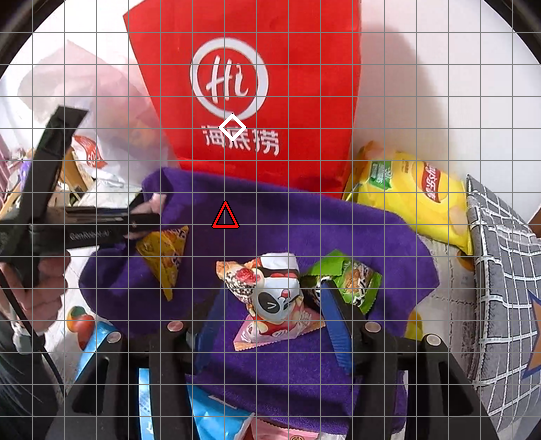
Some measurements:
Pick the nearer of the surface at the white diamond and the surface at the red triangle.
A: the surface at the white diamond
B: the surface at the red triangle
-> A: the surface at the white diamond
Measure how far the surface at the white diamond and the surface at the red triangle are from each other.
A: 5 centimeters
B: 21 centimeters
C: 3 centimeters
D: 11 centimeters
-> D: 11 centimeters
